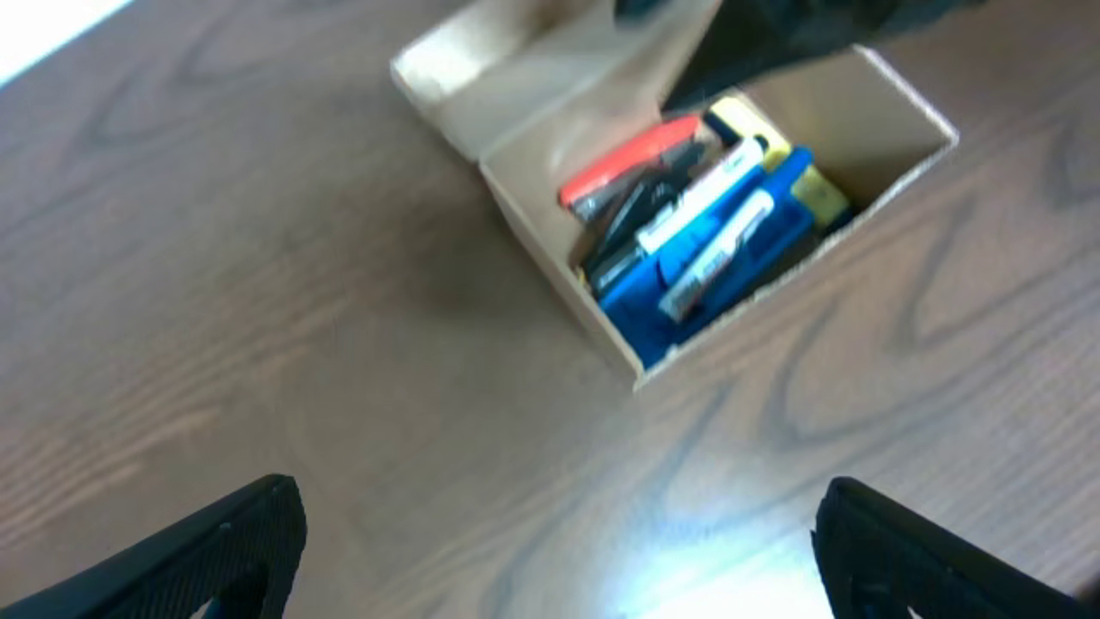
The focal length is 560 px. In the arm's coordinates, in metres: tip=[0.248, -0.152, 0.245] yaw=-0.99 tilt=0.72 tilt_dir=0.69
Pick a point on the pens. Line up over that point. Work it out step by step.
Pens: at (719, 245)
Spot straight below the gripper: (591, 474)
Offset right in the image ≈ 0.076 m
Offset up in the image ≈ 0.131 m
Image right, in the arm's axes = (cos(yaw), sin(yaw)) = (cos(-0.99), sin(-0.99)) = (0.549, -0.836)
Image up, in the arm's axes = (-sin(yaw), cos(yaw)) = (0.836, 0.549)
Move = offset right × image right + offset up × image up = 0.076 × (0.549, -0.836) + 0.131 × (0.836, 0.549) = (0.151, 0.008) m
Target = tip + move = (0.248, -0.152) + (0.151, 0.008) = (0.399, -0.144) m
Distance to move = √(0.151² + 0.008²) = 0.151 m
Lined up already (within 0.02 m)? 0.151 ≥ 0.02, so no
